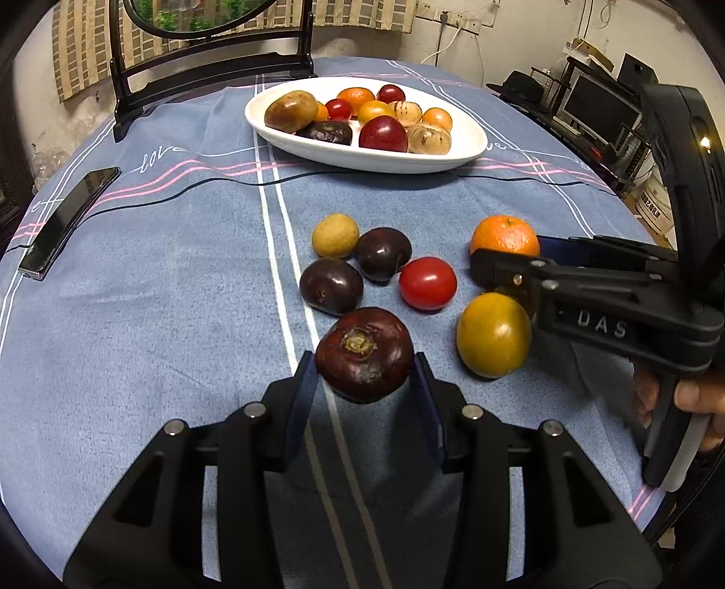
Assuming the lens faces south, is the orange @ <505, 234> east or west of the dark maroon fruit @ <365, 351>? west
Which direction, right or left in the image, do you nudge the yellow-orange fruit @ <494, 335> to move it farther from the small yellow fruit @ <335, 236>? right
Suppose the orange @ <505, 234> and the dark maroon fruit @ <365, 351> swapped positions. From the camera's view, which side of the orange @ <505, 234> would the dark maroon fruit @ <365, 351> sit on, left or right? right
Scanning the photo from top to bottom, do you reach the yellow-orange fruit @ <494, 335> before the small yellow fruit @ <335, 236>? no
